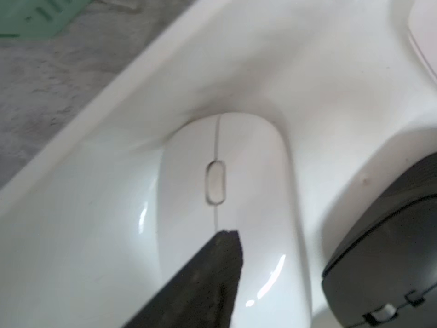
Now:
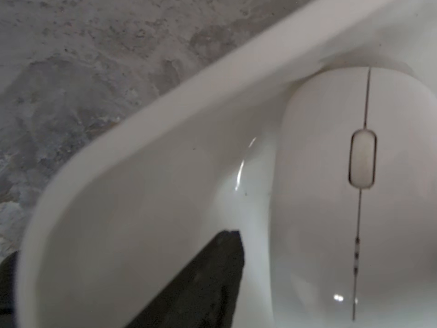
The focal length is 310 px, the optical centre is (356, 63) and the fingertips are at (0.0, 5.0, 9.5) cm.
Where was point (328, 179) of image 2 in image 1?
[192, 204]
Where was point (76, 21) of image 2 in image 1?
[0, 121]
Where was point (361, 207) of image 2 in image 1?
[218, 218]
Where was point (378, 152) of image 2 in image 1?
[226, 174]
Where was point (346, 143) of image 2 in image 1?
[202, 175]
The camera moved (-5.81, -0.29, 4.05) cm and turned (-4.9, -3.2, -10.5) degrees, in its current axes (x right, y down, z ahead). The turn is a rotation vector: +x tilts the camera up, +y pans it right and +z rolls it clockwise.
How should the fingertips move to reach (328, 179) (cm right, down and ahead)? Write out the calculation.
Same point in image 1: (192, 204)
Lens distortion: small
Corrected for the turn = (192, 204) rotated by (4.9, 3.2, 10.5) degrees = (199, 141)
Shift in x = 199 − 328 = -129 px
Pixels from centre = 199 − 356 = -157 px
Depth = (focal length × move right − pixels from centre × move ahead) / shift = (310 × (-5.81) − (-157) × 4.05) / (-129) = (-1801.1 − (-635.85)) / (-129) = -1165.25 / (-129) = 9.0 cm
Right of the camera ≈ -0.8 cm
Down from the camera ≈ 3.1 cm
From the fingertips = (right, down, depth) − fingertips = (-0.8, 3.1, 9.0) − (0.0, 5.0, 9.5) = (-0.8, -1.9, -0.5) cm
Between the fingers? no
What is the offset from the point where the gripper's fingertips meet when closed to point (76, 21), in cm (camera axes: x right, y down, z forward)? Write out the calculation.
Same point in image 1: (0, 121)
Lens distortion: small
Corrected for the turn = (0, 121) rotated by (4.9, 3.2, 10.5) degrees = (37, 32)
Shift in x = 37 − 76 = -39 px
Pixels from centre = 37 − 356 = -319 px
Depth = (focal length × move right − pixels from centre × move ahead) / shift = (310 × (-5.81) − (-319) × 4.05) / (-39) = (-1801.1 − (-1291.95)) / (-39) = -509.15 / (-39) = 13.1 cm
Right of the camera = (x − centre x) × depth / focal length = (76 − 356) × 13.1 / 310 = -11.8 cm
Down from the camera = (y − centre y) × depth / focal length = (21 − 63) × 13.1 / 310 = -1.8 cm
From the fingertips = (right, down, depth) − fingertips = (-11.8, -1.8, 13.1) − (0.0, 5.0, 9.5) = (-11.8, -6.8, 3.6) cm
Between the fingers? no
